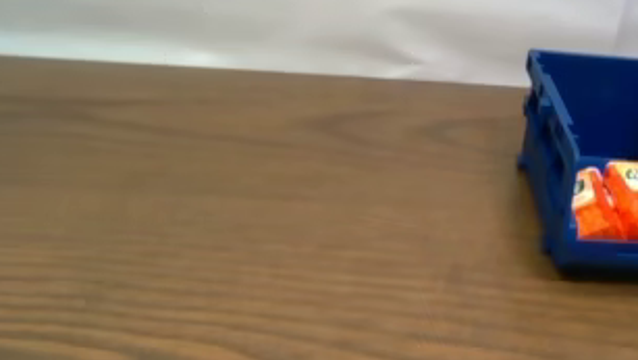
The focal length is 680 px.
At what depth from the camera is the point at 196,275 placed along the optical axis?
0.379 metres

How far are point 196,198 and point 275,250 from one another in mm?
75

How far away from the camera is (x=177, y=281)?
374mm

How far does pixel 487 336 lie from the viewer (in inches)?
13.24

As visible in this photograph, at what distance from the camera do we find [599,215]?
14.99 inches

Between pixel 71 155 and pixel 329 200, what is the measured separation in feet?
0.603

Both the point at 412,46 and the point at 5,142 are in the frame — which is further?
the point at 412,46

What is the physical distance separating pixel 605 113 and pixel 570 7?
12.9 centimetres

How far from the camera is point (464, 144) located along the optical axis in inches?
20.15

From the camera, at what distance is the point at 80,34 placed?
61.0cm

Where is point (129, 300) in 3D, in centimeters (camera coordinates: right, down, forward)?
(-9.6, 6.3, 36.3)

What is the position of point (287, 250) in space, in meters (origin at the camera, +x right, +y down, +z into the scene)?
(-0.017, 0.041, 0.398)

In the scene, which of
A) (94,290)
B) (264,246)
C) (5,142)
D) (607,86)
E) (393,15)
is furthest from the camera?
(393,15)

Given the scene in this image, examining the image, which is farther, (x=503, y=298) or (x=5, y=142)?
(x=5, y=142)

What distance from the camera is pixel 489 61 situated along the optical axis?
0.581m

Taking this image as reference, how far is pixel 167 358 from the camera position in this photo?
32.8 cm

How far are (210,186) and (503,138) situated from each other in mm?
228

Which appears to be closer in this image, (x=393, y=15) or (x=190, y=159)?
(x=190, y=159)

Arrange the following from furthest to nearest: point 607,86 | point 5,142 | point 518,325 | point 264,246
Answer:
point 5,142
point 607,86
point 264,246
point 518,325

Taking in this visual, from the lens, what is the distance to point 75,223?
42.0 centimetres

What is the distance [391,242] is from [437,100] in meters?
0.207

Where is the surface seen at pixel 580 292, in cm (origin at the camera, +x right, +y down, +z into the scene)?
(14.8, 6.3, 36.4)

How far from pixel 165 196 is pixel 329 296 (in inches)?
5.53
